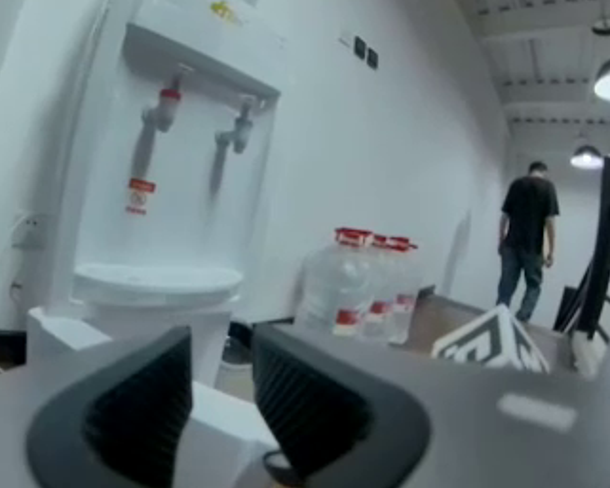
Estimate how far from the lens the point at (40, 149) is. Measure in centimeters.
About 42.0 centimeters.
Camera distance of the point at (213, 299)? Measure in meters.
About 0.382 meters.
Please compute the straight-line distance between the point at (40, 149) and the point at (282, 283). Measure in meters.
About 0.945 meters.
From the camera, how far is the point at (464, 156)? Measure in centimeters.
About 284.5 centimeters.
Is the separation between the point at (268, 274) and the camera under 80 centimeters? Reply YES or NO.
NO.
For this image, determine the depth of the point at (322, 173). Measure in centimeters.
About 118.8 centimeters.
